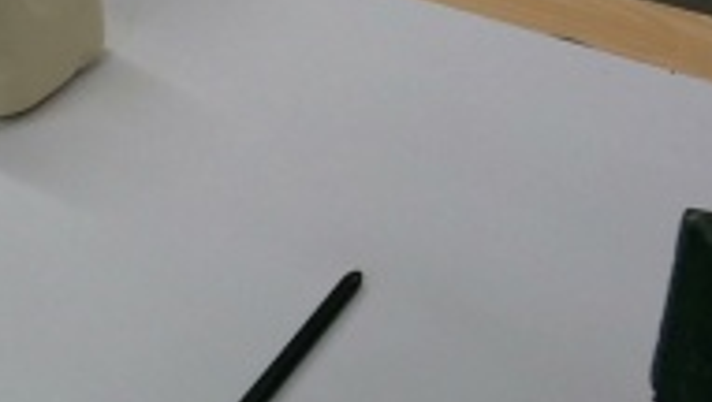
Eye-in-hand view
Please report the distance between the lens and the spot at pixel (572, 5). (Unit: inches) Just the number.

18.9

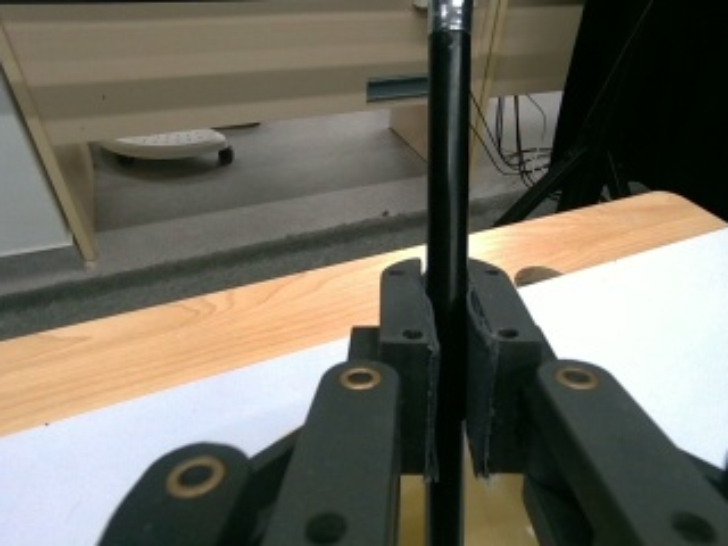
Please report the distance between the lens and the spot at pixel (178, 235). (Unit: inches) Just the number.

57.2

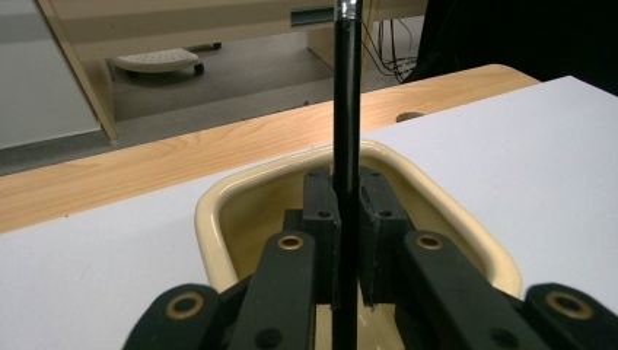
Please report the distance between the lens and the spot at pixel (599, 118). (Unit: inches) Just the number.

13.9

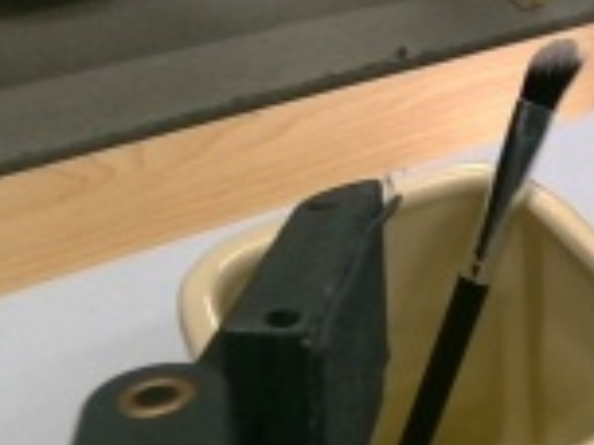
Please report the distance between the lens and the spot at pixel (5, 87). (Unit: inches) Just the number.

62.1

